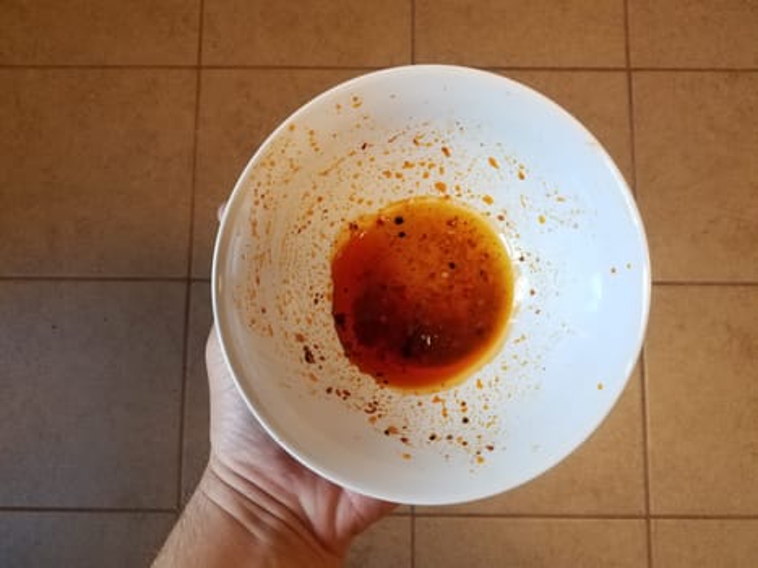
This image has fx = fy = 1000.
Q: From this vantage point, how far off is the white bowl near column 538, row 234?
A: Approximately 0.438m
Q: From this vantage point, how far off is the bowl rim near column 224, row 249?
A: Approximately 0.400m
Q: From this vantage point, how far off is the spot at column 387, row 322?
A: Approximately 0.455m
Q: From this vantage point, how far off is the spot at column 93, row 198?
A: Approximately 0.566m
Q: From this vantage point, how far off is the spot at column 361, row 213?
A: Approximately 0.451m
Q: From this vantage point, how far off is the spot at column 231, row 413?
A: Approximately 0.465m
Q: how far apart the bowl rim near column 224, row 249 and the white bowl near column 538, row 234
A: Approximately 0.137m
